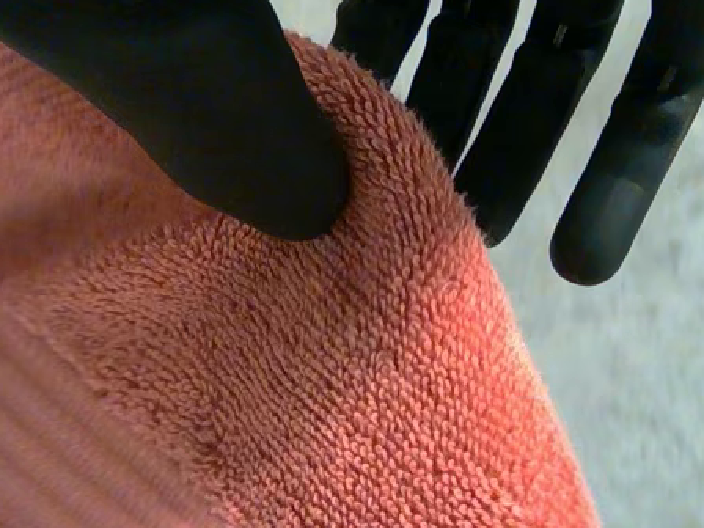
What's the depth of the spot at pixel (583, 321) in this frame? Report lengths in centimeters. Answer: The camera is 63.5 cm from the spot at pixel (583, 321).
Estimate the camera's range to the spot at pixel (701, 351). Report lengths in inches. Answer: That's 23.2 in.
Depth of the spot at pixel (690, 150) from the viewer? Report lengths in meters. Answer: Maybe 0.612 m.
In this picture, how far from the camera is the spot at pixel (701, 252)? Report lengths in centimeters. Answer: Somewhere near 59.8 cm.
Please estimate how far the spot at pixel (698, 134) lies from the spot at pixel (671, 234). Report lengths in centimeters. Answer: Somewhere around 10.8 cm.
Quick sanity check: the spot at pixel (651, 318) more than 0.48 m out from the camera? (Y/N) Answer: Y
